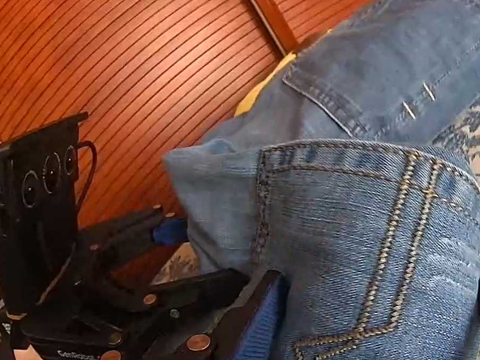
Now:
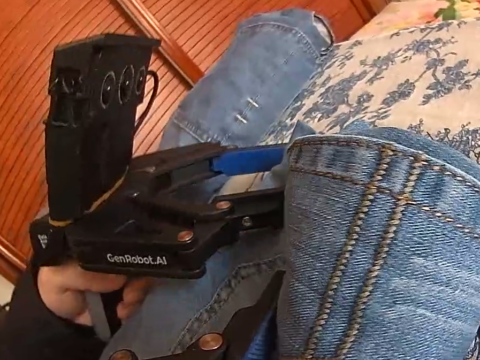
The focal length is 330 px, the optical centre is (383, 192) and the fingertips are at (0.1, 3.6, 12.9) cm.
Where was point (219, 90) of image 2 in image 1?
[377, 59]
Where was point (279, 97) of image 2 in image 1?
[461, 93]
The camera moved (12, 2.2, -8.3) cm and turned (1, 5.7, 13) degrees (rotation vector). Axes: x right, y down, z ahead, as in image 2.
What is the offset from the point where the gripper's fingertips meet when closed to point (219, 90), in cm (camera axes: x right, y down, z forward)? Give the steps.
Same point in image 1: (377, 59)
Lens distortion: too large to triangulate
Depth by eye: about 28.5 cm
Right of the camera: about -16.1 cm
Down from the camera: about -10.1 cm
Offset = (right, down, depth) - fingertips = (-16.1, -10.1, 28.5) - (0.1, 3.6, 12.9) = (-16.2, -13.7, 15.6) cm
Between the fingers? no
